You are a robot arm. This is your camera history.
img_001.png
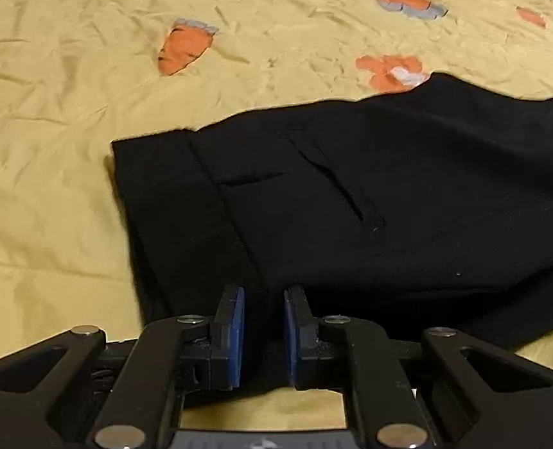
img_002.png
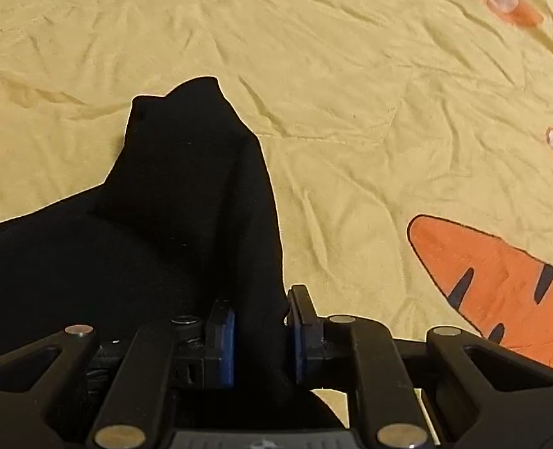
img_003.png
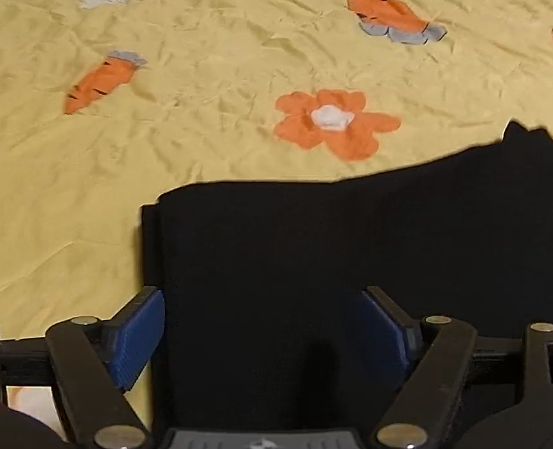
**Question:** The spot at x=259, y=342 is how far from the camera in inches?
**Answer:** Approximately 7.3 inches

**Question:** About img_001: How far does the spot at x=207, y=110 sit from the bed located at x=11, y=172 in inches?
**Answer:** Approximately 5.6 inches

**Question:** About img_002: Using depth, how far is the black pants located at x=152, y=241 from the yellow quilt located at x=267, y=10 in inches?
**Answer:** Approximately 7.8 inches

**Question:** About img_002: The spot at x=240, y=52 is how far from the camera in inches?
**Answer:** Approximately 10.7 inches

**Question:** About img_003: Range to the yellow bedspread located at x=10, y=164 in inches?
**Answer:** Approximately 11.7 inches

